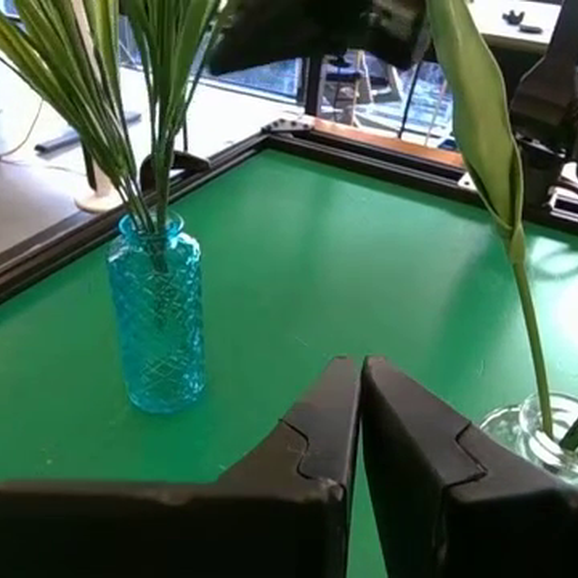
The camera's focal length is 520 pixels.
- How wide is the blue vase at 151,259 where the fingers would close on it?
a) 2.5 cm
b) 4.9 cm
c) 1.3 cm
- b
